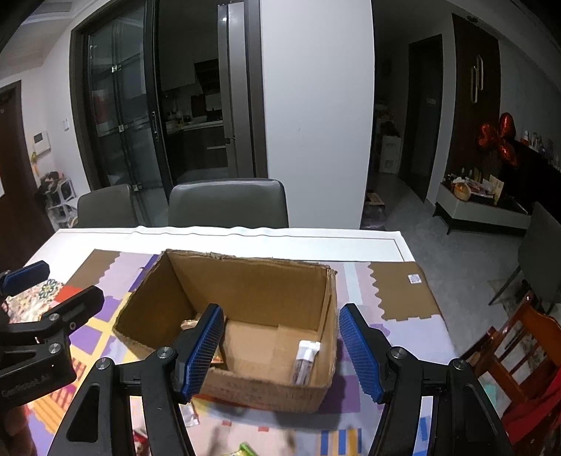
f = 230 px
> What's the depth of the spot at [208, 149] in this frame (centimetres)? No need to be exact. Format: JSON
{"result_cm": 318}
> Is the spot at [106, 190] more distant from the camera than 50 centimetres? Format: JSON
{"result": true}
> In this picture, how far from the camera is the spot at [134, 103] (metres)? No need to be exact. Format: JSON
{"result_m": 1.20}
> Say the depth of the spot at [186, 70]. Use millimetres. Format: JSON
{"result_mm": 2647}
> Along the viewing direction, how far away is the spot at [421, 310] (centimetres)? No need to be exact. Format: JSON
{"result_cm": 36}
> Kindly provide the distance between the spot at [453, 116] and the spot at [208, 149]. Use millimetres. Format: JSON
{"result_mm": 3199}
